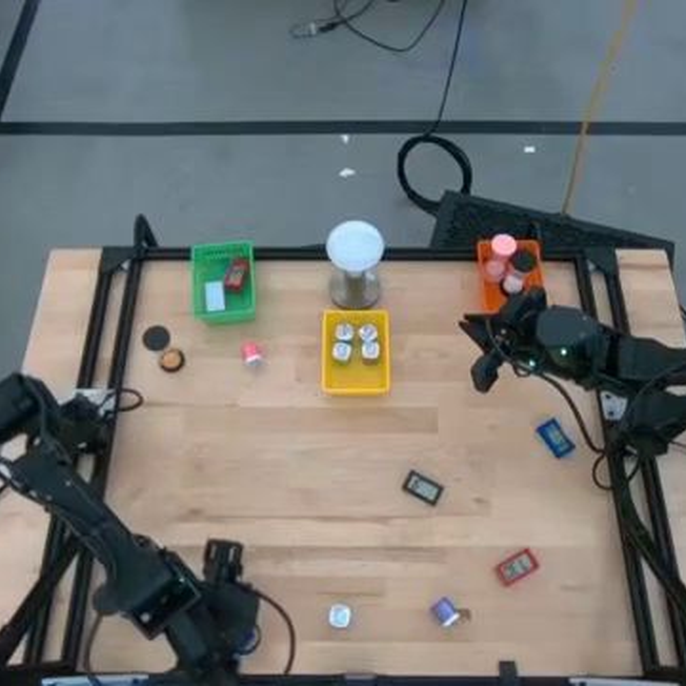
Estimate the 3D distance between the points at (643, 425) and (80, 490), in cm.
76.2
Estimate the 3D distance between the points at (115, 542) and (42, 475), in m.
0.11
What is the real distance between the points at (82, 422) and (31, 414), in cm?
23.2
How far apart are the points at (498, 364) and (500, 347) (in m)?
0.03
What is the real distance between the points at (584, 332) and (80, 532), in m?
0.63
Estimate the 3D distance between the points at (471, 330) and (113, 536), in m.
0.56
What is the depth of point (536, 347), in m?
0.84
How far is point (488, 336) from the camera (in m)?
0.88
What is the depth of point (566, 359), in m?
0.79
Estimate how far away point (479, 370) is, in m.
0.84
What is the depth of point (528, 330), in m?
0.84
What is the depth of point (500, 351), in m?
0.88
